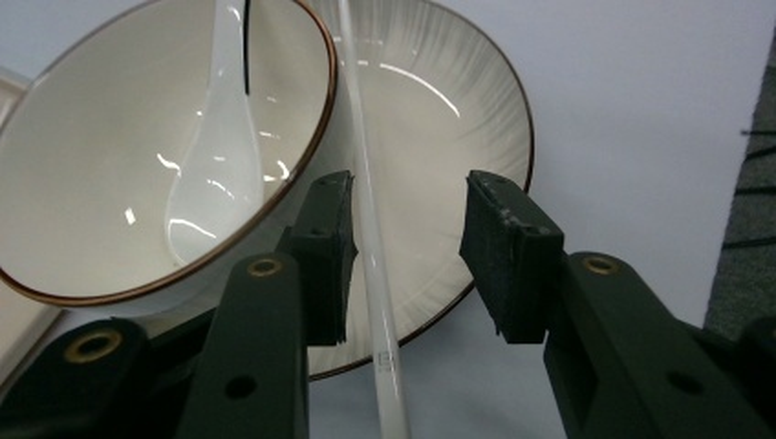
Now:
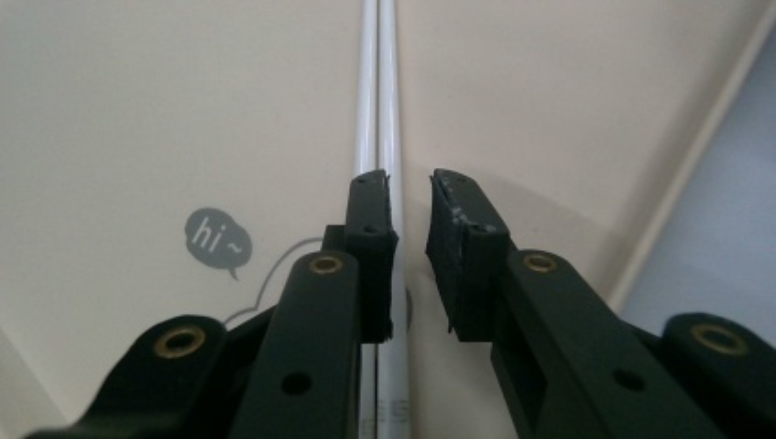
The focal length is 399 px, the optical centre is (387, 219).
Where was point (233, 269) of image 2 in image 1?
out of view
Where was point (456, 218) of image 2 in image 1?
on the gripper
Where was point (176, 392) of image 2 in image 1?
on the gripper
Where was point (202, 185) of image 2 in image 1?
out of view
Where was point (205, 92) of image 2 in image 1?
out of view
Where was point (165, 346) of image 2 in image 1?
on the gripper
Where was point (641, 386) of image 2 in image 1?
on the gripper
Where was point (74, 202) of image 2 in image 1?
out of view
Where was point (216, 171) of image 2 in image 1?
out of view
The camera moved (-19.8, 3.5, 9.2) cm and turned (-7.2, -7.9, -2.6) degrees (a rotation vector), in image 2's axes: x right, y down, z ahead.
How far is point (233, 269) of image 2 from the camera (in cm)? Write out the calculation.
Match in image 1: out of view, so can't triangulate
Estimated depth ≈ 12.8 cm
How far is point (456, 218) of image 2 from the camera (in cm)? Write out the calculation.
Match in image 1: it moves with the camera, so can't triangulate
Estimated depth ≈ 8.0 cm
